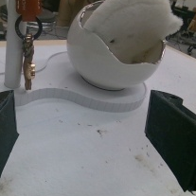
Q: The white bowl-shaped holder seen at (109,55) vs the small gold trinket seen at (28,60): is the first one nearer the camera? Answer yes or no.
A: No
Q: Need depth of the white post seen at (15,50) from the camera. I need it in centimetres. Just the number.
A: 22.3
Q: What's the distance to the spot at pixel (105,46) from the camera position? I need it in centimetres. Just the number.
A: 25.1
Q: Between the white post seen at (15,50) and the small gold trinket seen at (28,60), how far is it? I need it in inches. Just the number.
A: 0.8
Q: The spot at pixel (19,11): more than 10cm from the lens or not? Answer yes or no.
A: Yes
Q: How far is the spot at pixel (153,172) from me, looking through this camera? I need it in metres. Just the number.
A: 0.221
